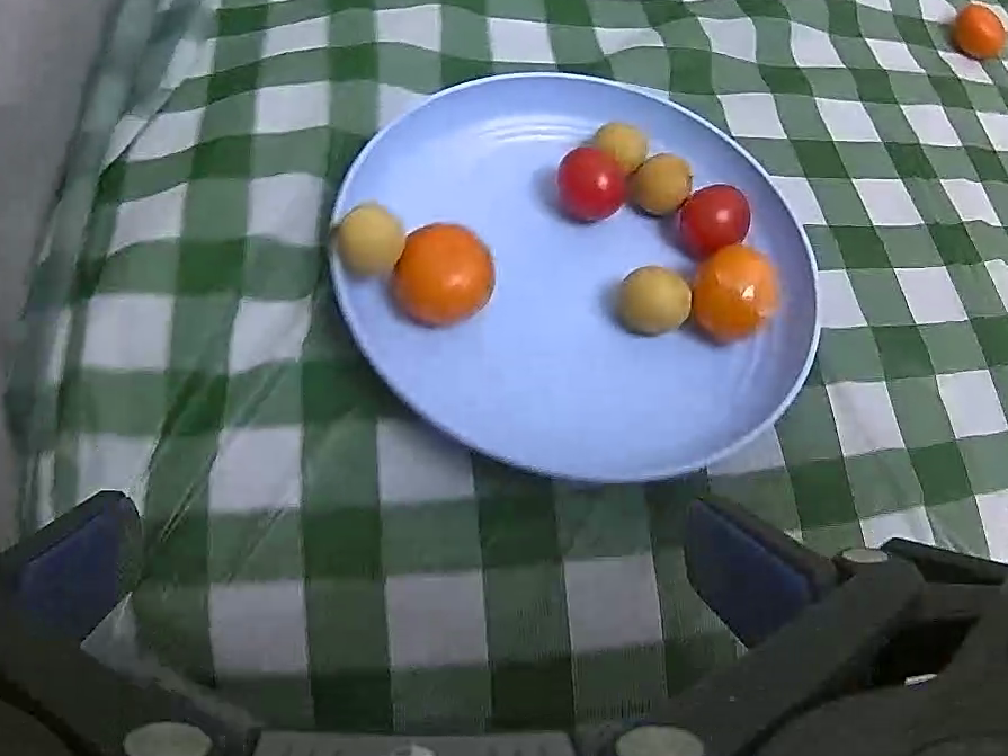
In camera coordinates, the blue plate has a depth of 31.1 centimetres.
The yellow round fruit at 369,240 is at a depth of 30.1 centimetres.
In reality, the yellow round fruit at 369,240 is 2.6 centimetres wide.
